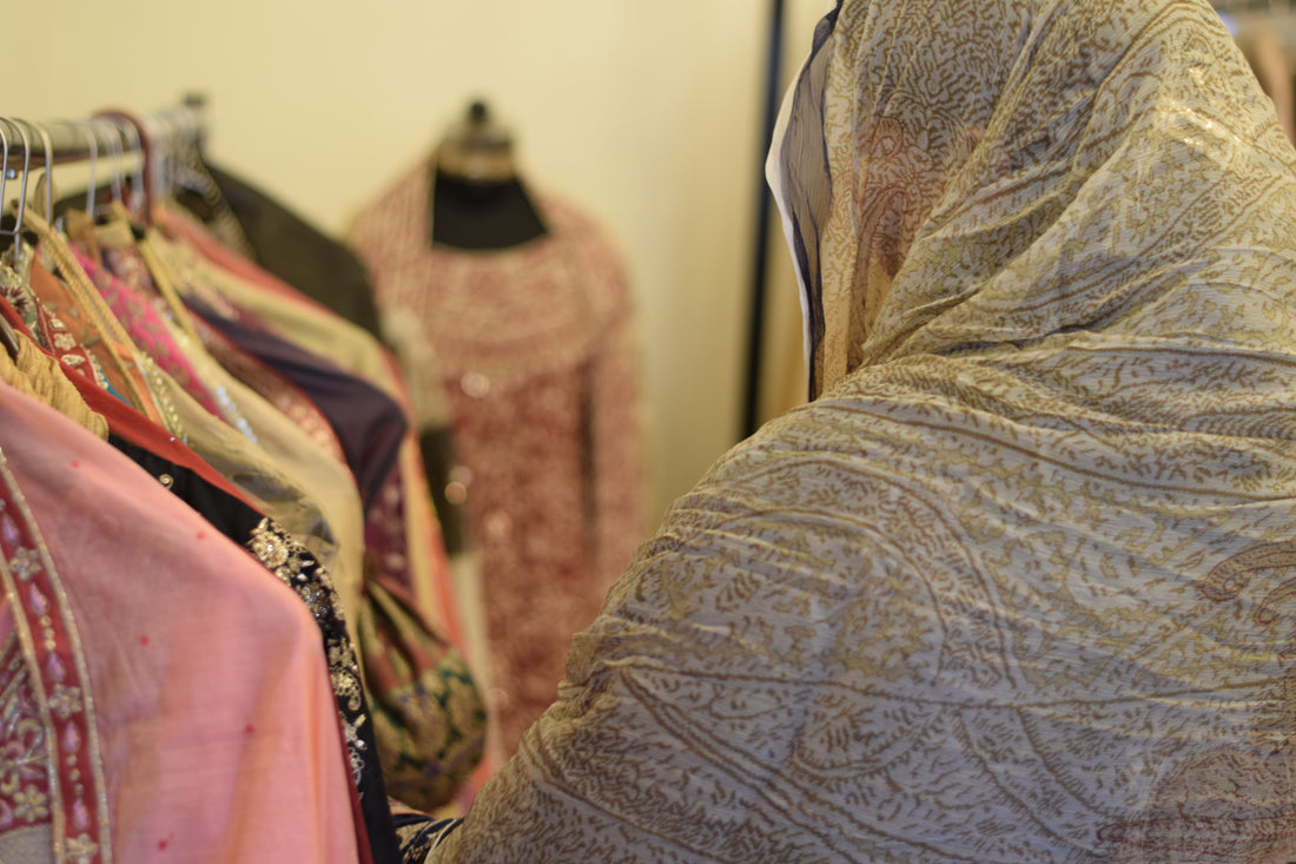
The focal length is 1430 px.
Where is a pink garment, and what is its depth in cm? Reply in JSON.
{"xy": [522, 417], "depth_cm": 227.7}
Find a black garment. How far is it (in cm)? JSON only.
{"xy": [301, 252], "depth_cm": 183.6}
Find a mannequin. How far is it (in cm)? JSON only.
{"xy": [480, 189], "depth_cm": 229.5}
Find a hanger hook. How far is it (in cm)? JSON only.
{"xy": [143, 163], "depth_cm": 144.4}
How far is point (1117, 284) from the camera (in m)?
1.076
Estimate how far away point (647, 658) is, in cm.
107.7
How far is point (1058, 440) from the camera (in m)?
1.056
